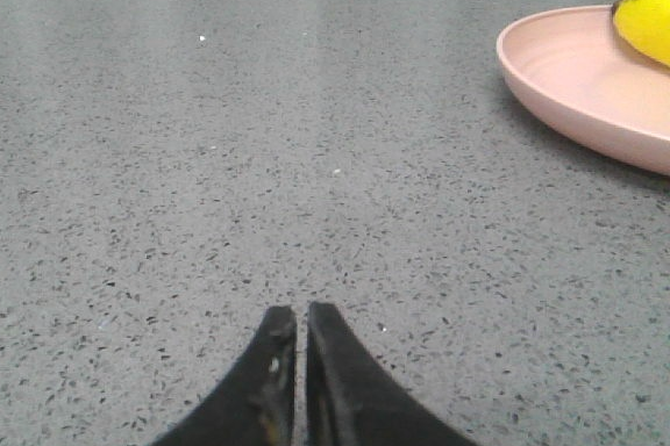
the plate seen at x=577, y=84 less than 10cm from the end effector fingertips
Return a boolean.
False
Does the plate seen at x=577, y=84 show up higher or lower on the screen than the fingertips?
Higher
